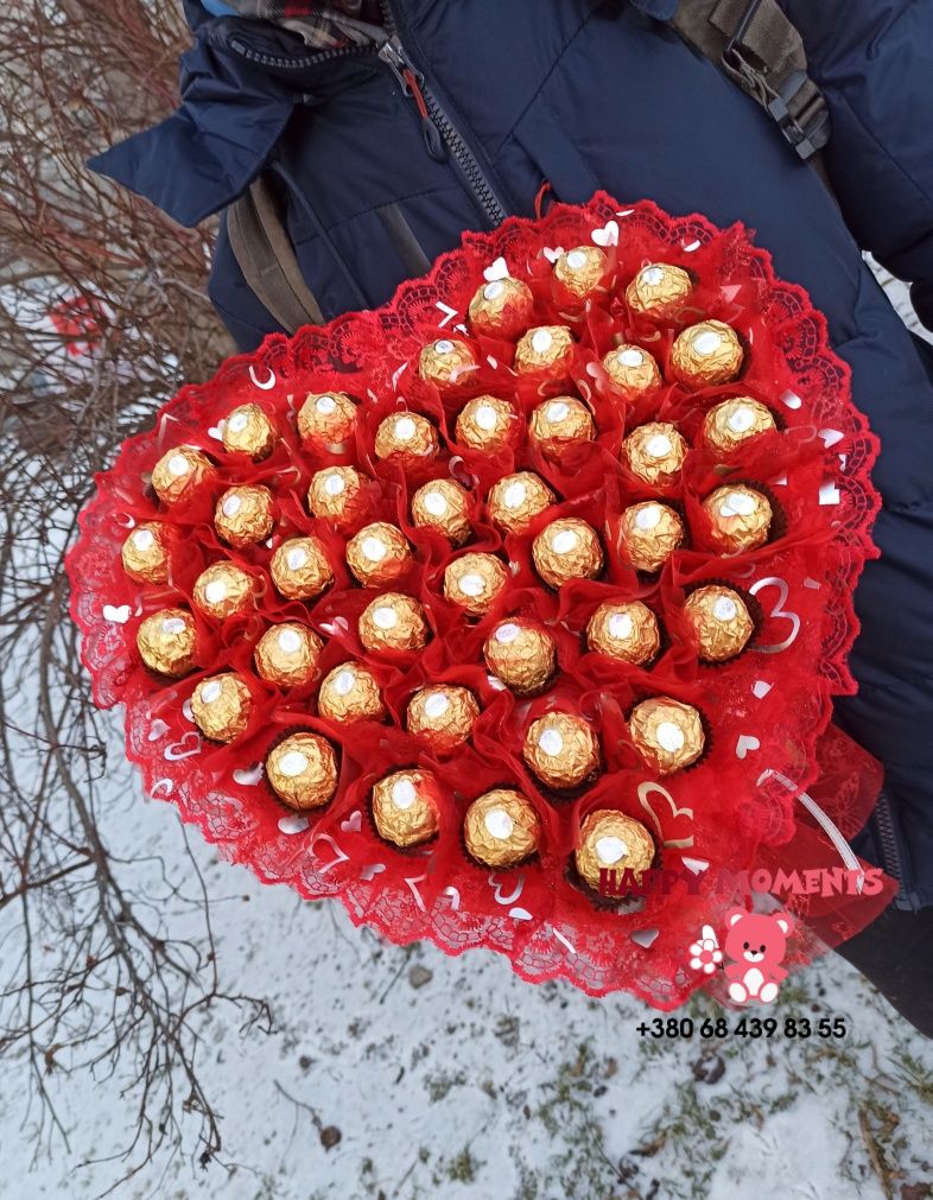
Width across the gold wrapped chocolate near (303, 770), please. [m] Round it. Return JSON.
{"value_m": 0.03}
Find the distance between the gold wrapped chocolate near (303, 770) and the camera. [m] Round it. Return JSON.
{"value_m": 0.44}
